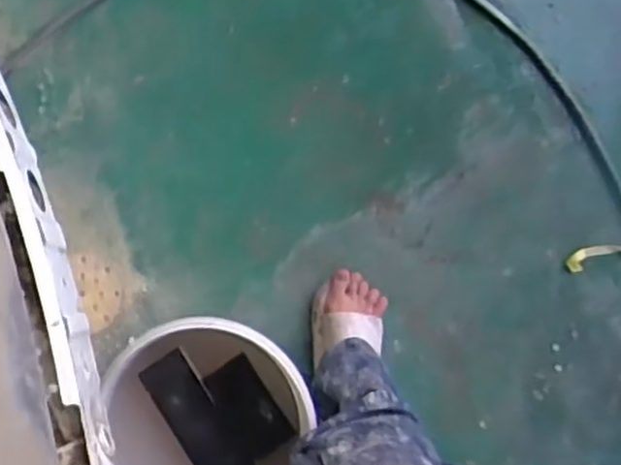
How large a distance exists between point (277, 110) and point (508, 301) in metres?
0.514

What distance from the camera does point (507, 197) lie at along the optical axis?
1310 millimetres

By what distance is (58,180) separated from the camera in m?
1.246

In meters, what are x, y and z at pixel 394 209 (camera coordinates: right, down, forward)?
(0.145, -0.041, 1.319)

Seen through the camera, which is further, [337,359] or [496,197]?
[496,197]

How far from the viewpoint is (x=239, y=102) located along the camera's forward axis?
4.272 feet

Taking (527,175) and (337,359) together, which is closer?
(337,359)

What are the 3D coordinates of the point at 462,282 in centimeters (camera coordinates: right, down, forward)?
(25.7, 8.4, 130.2)

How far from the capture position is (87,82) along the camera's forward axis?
4.172 ft

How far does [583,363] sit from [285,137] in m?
0.630

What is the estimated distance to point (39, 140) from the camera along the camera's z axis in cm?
123.9

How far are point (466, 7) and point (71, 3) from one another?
70.8cm

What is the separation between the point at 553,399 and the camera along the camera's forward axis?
51.33 inches

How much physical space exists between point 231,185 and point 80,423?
63.3 centimetres

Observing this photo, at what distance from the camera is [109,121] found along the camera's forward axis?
4.146ft

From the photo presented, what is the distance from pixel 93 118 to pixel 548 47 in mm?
820

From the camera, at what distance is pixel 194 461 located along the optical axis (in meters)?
1.009

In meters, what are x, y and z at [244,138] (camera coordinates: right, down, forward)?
(-0.119, -0.169, 1.302)

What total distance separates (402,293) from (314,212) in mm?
202

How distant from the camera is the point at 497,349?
1.299 metres

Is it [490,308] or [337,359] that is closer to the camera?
[337,359]
